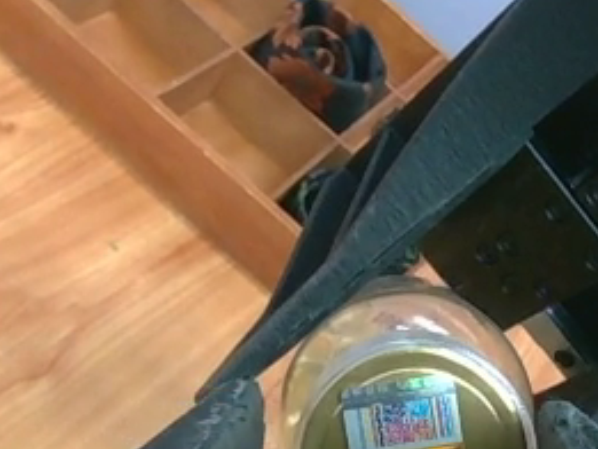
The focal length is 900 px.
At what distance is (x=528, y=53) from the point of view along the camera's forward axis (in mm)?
168

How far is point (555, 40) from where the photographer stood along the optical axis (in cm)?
16.6

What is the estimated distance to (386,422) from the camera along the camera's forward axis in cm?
13.9

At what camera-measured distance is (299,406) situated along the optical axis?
0.147 metres

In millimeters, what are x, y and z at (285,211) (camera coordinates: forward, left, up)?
(518, 7, 6)

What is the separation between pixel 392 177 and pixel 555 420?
0.224ft

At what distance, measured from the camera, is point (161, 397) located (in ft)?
1.475

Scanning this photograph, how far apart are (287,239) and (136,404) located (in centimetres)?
12.2

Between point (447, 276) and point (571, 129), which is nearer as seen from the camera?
point (571, 129)

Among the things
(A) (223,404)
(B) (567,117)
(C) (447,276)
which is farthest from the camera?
(C) (447,276)

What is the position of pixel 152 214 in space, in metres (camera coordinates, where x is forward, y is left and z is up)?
(0.518, 0.081, 0.005)

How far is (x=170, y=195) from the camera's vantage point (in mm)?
526

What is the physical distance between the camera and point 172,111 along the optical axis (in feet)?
1.787

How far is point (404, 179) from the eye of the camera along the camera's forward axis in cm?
17.7

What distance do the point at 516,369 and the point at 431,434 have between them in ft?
0.077

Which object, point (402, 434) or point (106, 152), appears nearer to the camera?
point (402, 434)

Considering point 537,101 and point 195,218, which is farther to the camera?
point 195,218

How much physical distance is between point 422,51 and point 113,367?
35.8 cm

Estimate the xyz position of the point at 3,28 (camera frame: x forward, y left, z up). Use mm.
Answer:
(528, 162, 107)

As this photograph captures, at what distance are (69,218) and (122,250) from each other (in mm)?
31

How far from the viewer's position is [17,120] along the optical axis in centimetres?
51.5

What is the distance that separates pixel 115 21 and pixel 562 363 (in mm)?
431

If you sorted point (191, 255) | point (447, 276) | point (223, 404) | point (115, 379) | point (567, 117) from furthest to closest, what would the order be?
point (191, 255) > point (115, 379) > point (447, 276) > point (567, 117) > point (223, 404)
